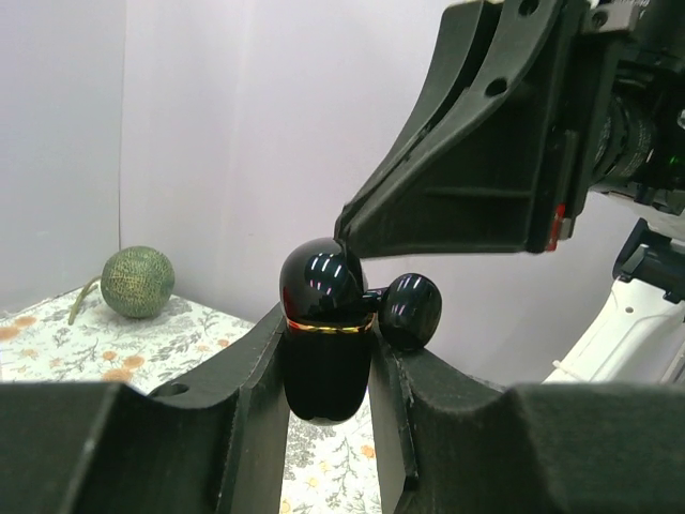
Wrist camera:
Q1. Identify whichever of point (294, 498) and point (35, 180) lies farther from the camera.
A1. point (35, 180)

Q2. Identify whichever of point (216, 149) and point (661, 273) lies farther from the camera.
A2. point (216, 149)

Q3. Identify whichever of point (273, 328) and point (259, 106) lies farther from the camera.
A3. point (259, 106)

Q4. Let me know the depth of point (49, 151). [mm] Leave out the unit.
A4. 690

